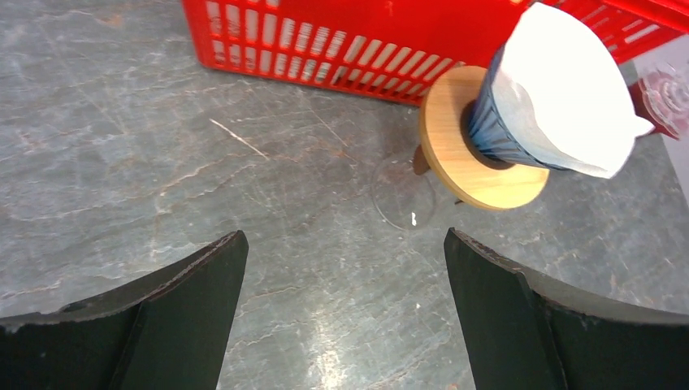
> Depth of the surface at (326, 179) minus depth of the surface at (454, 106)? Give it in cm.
10.5 centimetres
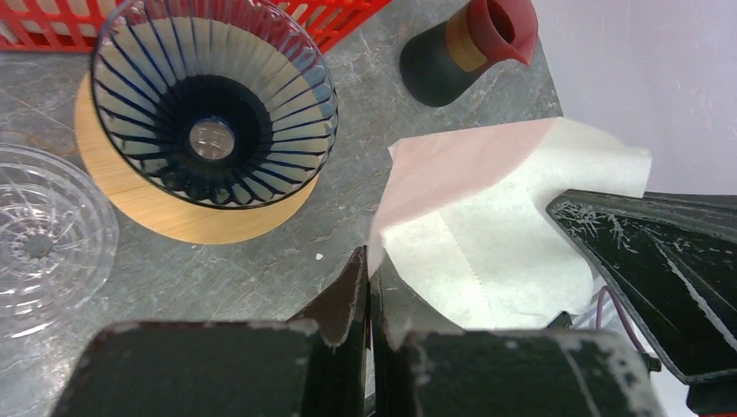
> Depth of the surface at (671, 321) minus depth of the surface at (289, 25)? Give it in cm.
-3.0 centimetres
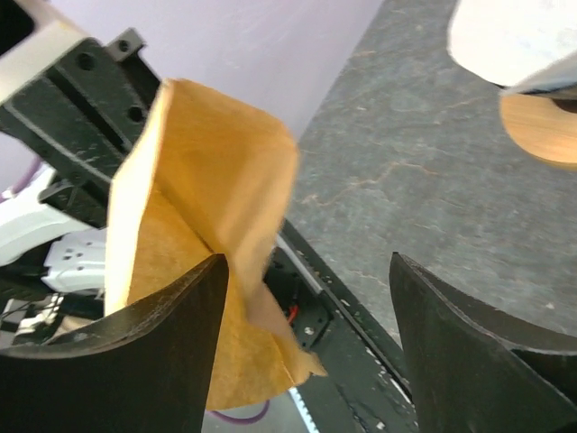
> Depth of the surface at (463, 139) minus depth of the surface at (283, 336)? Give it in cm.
29.6 centimetres
